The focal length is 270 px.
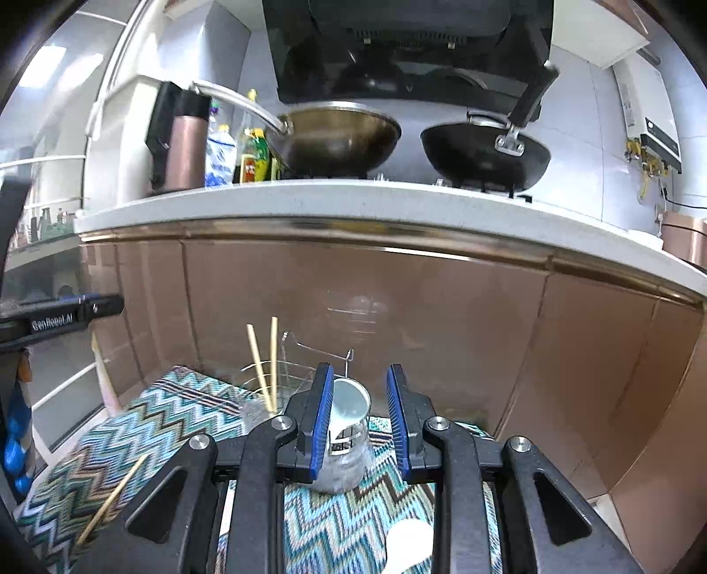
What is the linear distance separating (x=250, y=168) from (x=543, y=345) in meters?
0.807

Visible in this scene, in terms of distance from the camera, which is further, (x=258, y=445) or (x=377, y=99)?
(x=377, y=99)

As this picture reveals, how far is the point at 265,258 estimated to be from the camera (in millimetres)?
362

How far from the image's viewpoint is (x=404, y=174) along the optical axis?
81.1cm

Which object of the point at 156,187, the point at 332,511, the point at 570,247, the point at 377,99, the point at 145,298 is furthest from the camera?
the point at 377,99

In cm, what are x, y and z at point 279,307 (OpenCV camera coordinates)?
(-11.7, 0.9, 38.4)

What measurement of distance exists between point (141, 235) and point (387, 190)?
47.1 cm

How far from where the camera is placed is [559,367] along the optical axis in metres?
0.341

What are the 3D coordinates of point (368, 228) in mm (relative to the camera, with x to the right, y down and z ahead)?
(10, -89, 325)

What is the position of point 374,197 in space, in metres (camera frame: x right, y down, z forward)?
(0.018, -0.123, 0.306)

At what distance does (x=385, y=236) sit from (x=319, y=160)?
33.5 cm

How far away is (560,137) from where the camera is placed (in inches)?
25.34

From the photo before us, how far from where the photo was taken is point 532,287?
1.025ft

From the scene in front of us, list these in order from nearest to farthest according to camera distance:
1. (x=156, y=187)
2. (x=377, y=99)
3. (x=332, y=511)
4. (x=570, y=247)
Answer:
(x=332, y=511) → (x=570, y=247) → (x=156, y=187) → (x=377, y=99)

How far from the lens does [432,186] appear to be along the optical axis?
0.981 ft

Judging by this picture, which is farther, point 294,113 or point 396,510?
point 294,113

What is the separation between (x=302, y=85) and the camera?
2.258 ft

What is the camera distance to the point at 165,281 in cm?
41.4

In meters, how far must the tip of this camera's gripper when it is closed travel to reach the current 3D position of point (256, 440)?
0.071

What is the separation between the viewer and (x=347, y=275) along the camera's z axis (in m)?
0.351

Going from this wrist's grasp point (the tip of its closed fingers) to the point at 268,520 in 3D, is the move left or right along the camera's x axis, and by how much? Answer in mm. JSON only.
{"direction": "left", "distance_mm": 20}

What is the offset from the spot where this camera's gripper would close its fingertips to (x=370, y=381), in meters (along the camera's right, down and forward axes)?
(0.014, 0.085, 0.270)

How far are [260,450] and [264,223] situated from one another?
0.336 meters

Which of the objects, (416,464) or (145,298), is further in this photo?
(145,298)

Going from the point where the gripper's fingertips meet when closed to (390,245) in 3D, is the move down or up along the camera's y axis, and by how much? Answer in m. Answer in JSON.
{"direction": "up", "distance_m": 0.105}

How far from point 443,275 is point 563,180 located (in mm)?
823

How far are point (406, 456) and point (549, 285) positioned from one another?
0.349m
